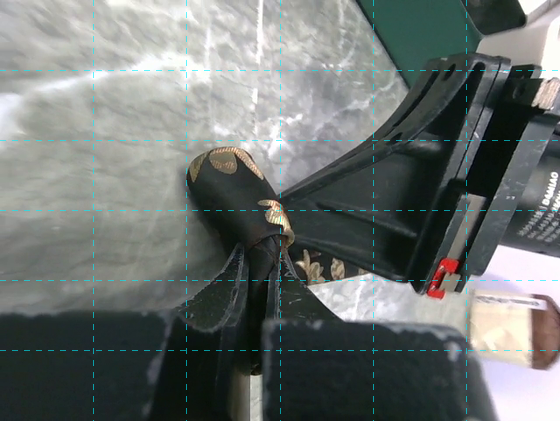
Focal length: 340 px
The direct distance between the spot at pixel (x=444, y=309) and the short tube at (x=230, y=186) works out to 45 cm.
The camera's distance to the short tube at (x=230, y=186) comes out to 14 cm.
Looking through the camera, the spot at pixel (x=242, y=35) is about 19 cm away.
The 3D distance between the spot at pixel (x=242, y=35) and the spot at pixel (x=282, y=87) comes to 4 cm.
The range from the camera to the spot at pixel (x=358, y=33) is 30 cm.
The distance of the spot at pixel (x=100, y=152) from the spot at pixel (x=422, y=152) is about 13 cm.
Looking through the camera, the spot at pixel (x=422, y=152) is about 15 cm away.
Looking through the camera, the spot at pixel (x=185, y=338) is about 4 cm away.
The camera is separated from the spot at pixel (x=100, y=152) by 13 cm.
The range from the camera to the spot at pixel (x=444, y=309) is 48 cm.
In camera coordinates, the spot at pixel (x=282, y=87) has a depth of 21 cm.
